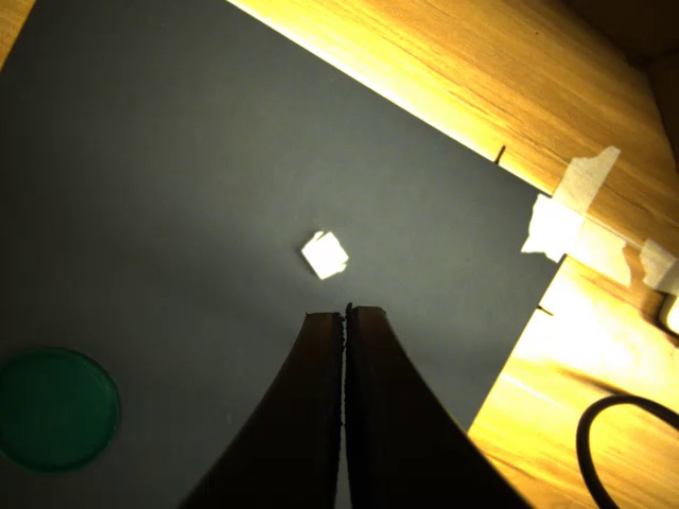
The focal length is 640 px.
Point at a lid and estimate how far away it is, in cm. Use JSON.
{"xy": [54, 410], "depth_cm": 36.8}
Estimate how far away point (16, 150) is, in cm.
35.5
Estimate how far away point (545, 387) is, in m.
0.407
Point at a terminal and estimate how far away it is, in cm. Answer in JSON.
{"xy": [326, 256], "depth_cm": 38.1}
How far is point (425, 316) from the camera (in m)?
0.395
